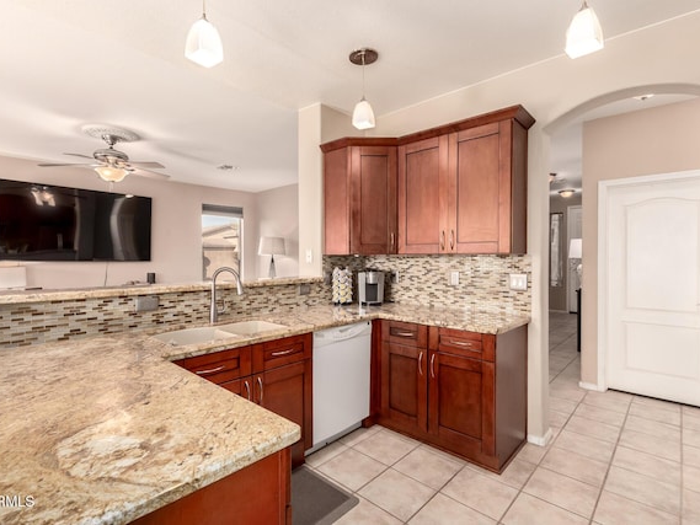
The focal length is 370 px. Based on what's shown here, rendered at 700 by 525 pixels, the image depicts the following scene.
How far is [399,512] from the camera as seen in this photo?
188 cm

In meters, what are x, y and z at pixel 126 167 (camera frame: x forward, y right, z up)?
(3.57, -2.22, 0.94)

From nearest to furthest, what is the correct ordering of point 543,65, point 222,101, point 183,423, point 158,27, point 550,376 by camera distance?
point 183,423, point 158,27, point 543,65, point 222,101, point 550,376

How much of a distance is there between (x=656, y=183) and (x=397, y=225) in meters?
2.38

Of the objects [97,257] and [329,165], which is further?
[97,257]

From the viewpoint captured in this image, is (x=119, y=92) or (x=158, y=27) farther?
(x=119, y=92)

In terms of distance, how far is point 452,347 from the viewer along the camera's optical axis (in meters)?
2.36

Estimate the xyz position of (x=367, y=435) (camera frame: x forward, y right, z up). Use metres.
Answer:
(2.64, 0.12, -1.25)

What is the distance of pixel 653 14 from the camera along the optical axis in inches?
80.1

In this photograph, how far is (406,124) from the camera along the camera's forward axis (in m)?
3.29

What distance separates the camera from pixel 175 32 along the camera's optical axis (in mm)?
2136

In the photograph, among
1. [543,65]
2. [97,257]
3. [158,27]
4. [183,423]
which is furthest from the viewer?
[97,257]

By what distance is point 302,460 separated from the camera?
226cm

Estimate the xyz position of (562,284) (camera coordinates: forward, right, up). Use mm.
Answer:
(7951, 4537, -474)

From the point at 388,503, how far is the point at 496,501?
1.89 ft

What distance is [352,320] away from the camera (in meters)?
2.51

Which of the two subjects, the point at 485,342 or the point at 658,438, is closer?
the point at 485,342

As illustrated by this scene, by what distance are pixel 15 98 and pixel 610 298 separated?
5.48 metres

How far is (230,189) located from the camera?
6756 millimetres

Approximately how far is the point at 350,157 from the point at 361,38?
2.97ft

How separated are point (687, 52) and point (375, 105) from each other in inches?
79.3

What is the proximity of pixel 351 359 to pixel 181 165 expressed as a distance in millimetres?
4016

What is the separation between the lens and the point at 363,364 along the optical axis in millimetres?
2662
